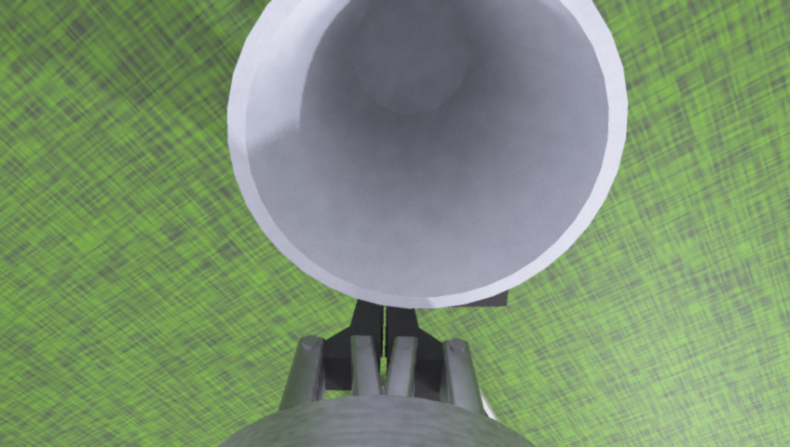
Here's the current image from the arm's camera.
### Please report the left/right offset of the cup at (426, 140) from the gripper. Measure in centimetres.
right: 1.4 centimetres

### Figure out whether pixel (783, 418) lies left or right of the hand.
right

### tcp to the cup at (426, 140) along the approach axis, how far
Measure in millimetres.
around 19 millimetres

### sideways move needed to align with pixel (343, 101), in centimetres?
left: 1.3 centimetres

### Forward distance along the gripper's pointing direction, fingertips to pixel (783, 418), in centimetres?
around 5.1 centimetres

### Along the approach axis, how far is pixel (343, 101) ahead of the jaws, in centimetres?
around 1.5 centimetres

